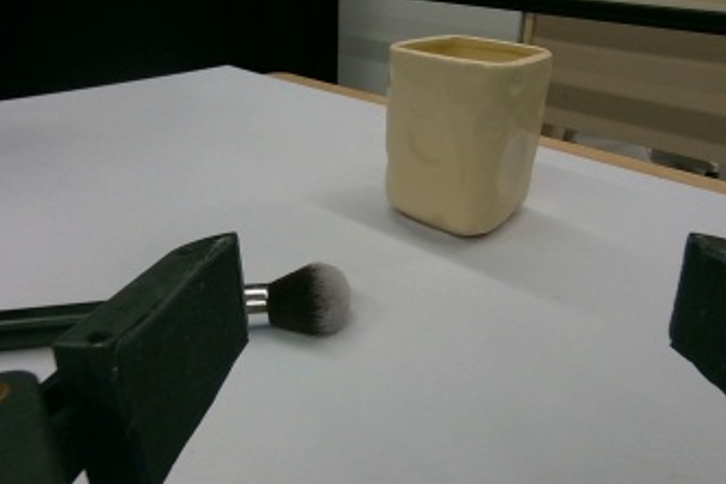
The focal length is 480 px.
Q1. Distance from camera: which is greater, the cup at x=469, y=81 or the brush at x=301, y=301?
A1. the cup

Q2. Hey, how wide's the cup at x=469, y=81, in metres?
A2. roughly 0.095 metres

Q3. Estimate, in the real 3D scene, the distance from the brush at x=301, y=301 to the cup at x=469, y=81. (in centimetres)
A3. roughly 14.2 centimetres

